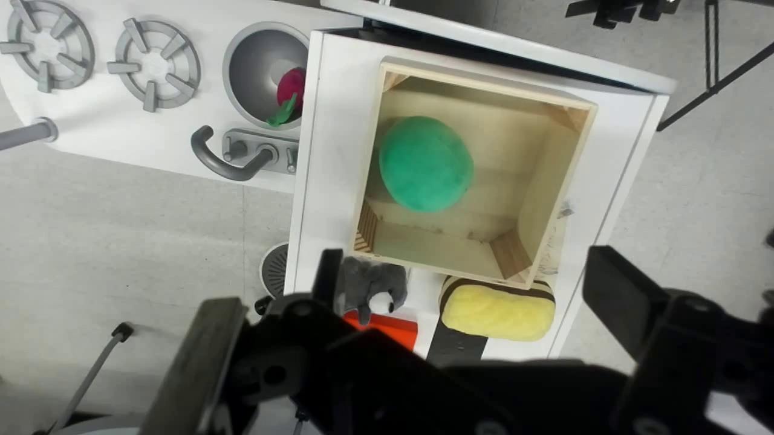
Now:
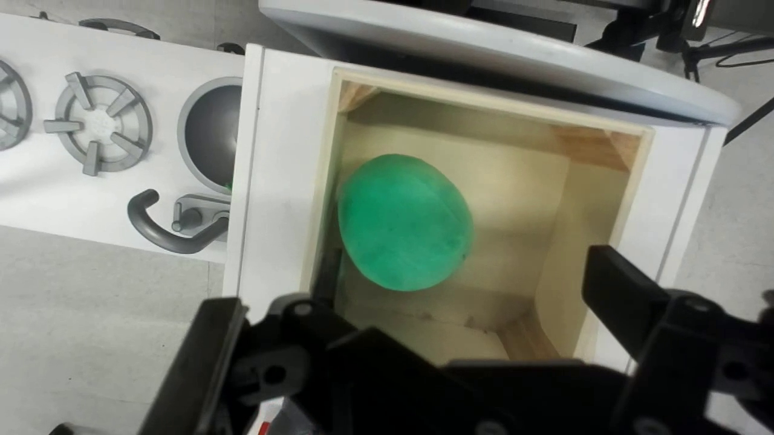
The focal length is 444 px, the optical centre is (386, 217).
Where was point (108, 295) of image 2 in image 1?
[155, 215]
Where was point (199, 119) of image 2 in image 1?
[241, 61]
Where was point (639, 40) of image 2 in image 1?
[628, 6]
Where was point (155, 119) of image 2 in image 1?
[202, 61]
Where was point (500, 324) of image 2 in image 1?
[492, 237]
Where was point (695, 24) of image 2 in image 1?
[669, 1]
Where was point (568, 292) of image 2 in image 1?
[537, 215]
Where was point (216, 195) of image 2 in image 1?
[259, 129]
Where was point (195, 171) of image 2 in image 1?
[239, 108]
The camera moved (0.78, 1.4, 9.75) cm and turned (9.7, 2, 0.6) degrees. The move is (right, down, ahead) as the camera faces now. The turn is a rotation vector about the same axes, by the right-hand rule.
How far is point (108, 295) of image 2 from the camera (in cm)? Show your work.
Match in image 1: (155, 215)
Lens distortion: small
Without the rotation = (155, 215) rotated by (-9.7, -2, -0.6) degrees = (132, 294)
Shift in x = 132 - 108 = 24 px
Pixels from centre = 132 - 386 = -254 px
Depth = (focal length · move right - pixels from centre · move ahead) / shift = (444 · 0.78 - (-254) · 9.75) / 24 = (346.32 - (-2476.5)) / 24 = 2822.82 / 24 = 117.6 cm
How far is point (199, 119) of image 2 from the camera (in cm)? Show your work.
Match in image 1: (241, 61)
Lens distortion: small
Without the rotation = (241, 61) rotated by (-9.7, -2, -0.6) degrees = (229, 142)
Shift in x = 229 - 199 = 30 px
Pixels from centre = 229 - 386 = -157 px
Depth = (focal length · move right - pixels from centre · move ahead) / shift = (444 · 0.78 - (-157) · 9.75) / 30 = (346.32 - (-1530.75)) / 30 = 1877.07 / 30 = 62.6 cm
